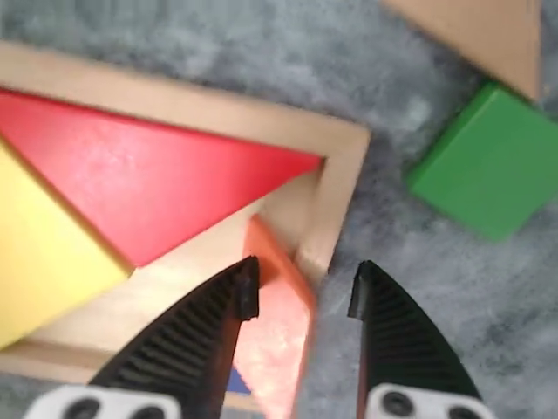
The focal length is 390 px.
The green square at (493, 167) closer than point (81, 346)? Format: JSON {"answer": true}
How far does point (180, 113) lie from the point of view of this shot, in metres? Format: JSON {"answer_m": 0.107}
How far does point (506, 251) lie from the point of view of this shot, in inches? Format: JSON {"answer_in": 5.2}
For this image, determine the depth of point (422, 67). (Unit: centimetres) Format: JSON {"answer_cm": 10.5}
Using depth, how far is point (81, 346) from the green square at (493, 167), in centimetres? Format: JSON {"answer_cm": 16.0}
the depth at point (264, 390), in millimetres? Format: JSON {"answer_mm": 145}
